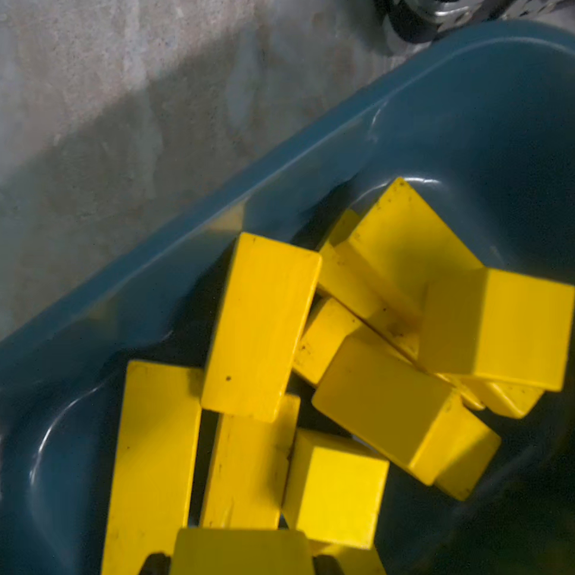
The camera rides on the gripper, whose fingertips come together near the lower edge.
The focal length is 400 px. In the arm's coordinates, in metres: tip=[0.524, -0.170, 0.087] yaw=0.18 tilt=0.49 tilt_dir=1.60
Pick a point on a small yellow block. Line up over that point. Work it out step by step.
Small yellow block: pixel (251, 445)
Spot straight below the gripper: (224, 484)
Offset right in the image ≈ 0.010 m
Offset up in the image ≈ 0.014 m
Image right, in the arm's axes = (cos(yaw), sin(yaw)) = (cos(0.18), sin(0.18)) = (0.984, 0.179)
Image up, in the arm's axes = (-sin(yaw), cos(yaw)) = (-0.179, 0.984)
Move = offset right × image right + offset up × image up = 0.010 × (0.984, 0.179) + 0.014 × (-0.179, 0.984) = (0.007, 0.016) m
Target = tip + move = (0.524, -0.170) + (0.007, 0.016) = (0.531, -0.154) m
Length of the move = √(0.007² + 0.016²) = 0.017 m
Lined up already (within 0.02 m)? 0.017 < 0.02, so yes
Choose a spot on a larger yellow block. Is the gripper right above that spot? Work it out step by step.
Larger yellow block: pixel (497, 333)
Spot straight below the gripper: (224, 484)
Offset right in the image ≈ 0.080 m
Offset up in the image ≈ 0.053 m
Image right, in the arm's axes = (cos(yaw), sin(yaw)) = (cos(0.18), sin(0.18)) = (0.984, 0.179)
Image up, in the arm's axes = (-sin(yaw), cos(yaw)) = (-0.179, 0.984)
Move = offset right × image right + offset up × image up = 0.080 × (0.984, 0.179) + 0.053 × (-0.179, 0.984) = (0.069, 0.066) m
Target = tip + move = (0.524, -0.170) + (0.069, 0.066) = (0.593, -0.104) m
Length of the move = √(0.069² + 0.066²) = 0.095 m
Lined up (within 0.02 m)? 0.095 ≥ 0.02, so no
